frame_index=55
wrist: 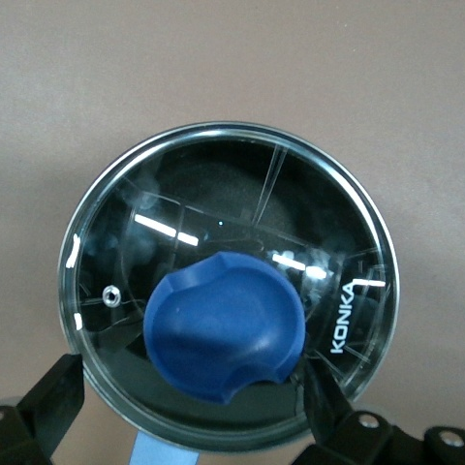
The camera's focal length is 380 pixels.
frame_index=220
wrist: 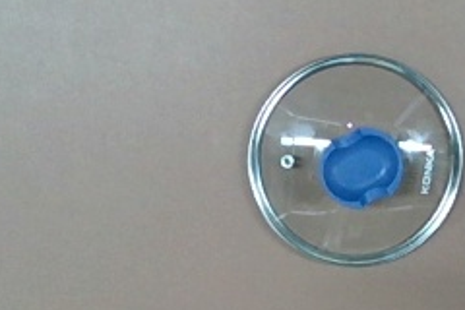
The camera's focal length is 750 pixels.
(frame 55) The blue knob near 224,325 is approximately 5.8 cm in width.
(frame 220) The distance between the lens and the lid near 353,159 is 56.9 cm.
